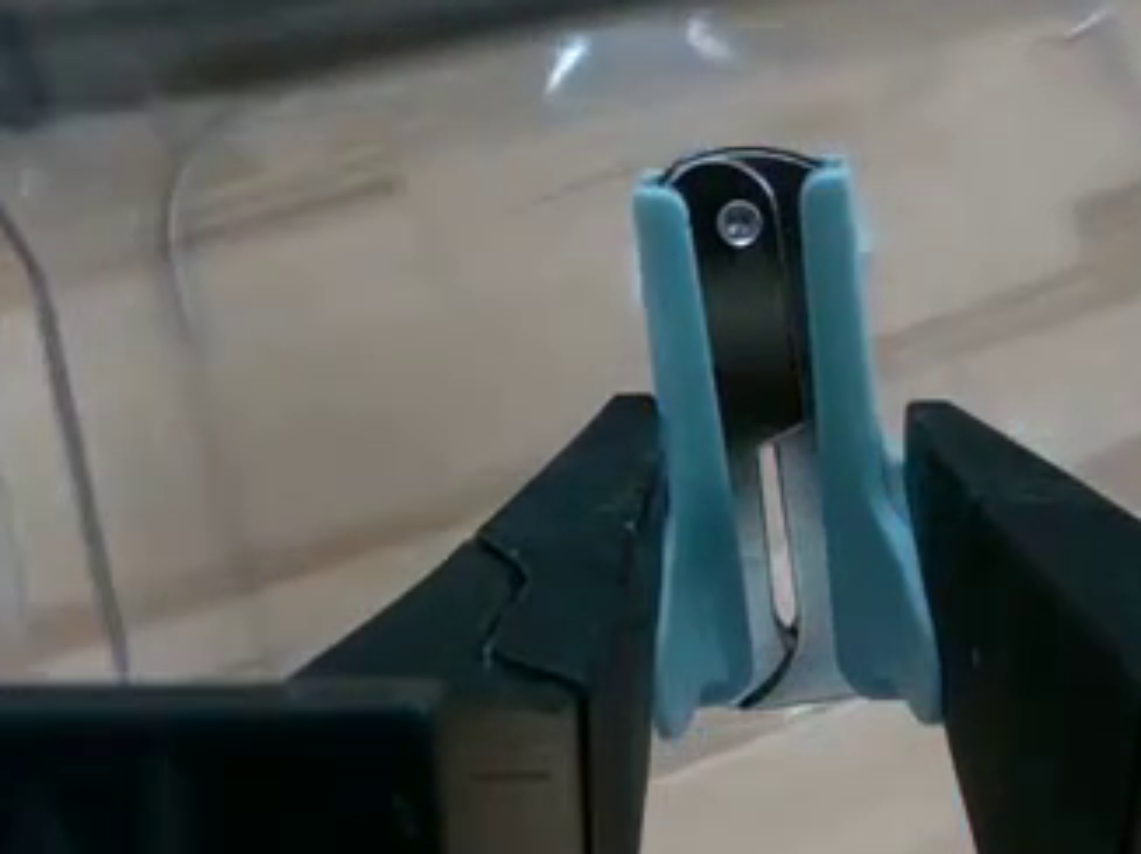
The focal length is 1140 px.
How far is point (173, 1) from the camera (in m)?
0.219
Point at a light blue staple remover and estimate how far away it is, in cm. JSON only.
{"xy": [792, 614], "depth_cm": 10.7}
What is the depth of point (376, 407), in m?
0.222
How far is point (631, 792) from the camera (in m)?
0.081
